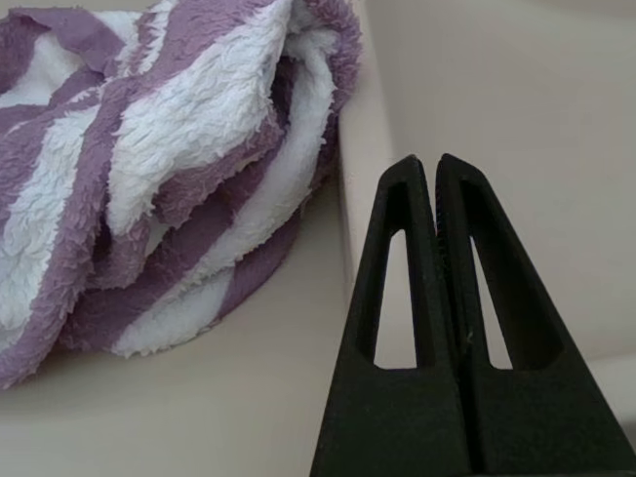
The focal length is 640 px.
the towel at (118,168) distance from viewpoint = 159 millimetres
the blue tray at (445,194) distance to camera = Can't see any blue tray
